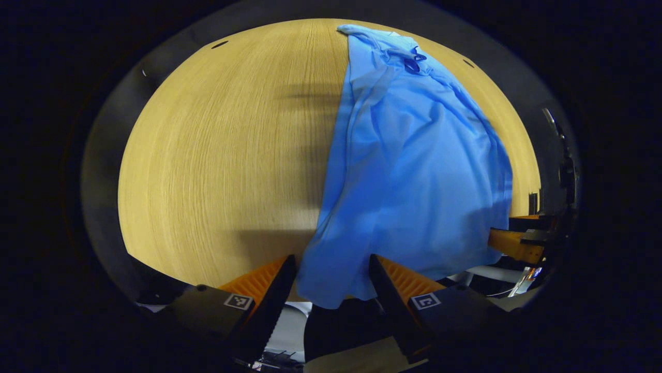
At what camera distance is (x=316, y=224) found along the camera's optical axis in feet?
0.486

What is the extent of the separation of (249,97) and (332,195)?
0.573 feet

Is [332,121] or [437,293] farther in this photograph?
[332,121]

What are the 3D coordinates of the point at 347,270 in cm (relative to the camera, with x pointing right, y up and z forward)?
(1.6, -8.0, 13.1)

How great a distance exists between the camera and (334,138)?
0.156 metres

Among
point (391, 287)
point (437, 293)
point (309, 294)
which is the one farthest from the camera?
point (309, 294)

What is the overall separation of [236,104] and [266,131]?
74 millimetres

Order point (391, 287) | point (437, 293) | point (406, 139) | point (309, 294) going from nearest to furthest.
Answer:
1. point (437, 293)
2. point (391, 287)
3. point (309, 294)
4. point (406, 139)

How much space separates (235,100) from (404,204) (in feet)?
0.800

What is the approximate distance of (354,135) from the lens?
0.486 ft

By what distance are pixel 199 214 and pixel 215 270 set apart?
0.074m

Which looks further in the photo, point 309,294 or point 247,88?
point 247,88

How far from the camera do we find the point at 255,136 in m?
0.154

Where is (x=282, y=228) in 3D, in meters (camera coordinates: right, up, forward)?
(-0.045, -0.041, 0.145)

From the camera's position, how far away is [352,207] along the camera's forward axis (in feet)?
0.455

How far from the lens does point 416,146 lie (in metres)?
0.152

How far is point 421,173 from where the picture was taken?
0.148 m

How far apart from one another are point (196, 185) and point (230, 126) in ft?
0.280

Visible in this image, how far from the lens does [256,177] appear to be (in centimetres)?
14.9

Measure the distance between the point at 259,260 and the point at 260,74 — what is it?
0.896 ft

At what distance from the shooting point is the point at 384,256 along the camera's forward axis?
139mm

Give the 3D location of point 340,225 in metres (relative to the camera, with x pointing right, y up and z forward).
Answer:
(0.009, -0.034, 0.138)

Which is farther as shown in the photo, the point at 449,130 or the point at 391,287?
the point at 449,130
